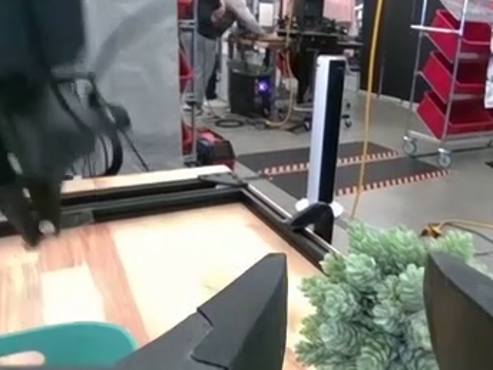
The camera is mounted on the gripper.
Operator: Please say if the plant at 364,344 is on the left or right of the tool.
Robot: Right, as far as I can tell.
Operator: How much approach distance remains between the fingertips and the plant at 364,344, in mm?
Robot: Approximately 119 millimeters.
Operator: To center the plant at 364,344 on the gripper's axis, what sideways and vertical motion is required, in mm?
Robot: It's 20 millimeters right and 116 millimeters down in the gripper's frame.
